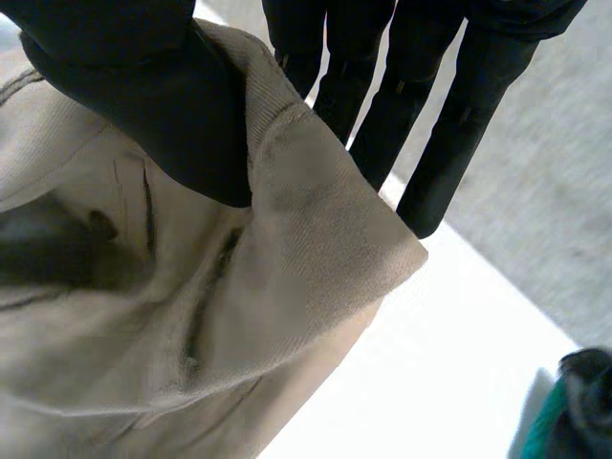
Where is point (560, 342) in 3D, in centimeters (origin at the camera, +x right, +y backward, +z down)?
(39.7, -57.3, 17.9)

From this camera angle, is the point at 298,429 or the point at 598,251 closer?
the point at 298,429

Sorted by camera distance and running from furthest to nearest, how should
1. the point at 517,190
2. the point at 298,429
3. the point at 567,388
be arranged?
the point at 517,190 → the point at 567,388 → the point at 298,429

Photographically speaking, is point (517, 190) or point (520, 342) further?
point (517, 190)

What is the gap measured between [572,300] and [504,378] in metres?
0.281

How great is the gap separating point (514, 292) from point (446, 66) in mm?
387

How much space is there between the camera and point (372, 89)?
68.8cm

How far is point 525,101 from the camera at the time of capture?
0.563 meters

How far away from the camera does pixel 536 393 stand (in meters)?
0.428

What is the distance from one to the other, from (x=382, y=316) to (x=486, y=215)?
0.363m

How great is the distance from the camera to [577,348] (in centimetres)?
59.4

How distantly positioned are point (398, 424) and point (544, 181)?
18.49 inches

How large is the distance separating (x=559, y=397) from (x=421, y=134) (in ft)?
1.440

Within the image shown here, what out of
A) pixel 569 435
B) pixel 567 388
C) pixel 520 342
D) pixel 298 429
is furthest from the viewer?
pixel 520 342

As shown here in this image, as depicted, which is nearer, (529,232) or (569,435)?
(569,435)

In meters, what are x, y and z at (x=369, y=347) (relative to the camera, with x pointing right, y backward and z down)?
(0.059, -0.334, 0.108)

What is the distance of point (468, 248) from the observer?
643mm

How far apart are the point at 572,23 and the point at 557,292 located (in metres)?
0.399

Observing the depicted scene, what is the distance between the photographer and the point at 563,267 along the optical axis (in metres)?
0.591

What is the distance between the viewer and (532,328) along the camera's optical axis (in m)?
0.552

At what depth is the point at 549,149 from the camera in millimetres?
562

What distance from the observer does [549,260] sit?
1.967 feet

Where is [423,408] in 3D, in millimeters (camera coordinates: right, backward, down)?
(102, -316, 154)
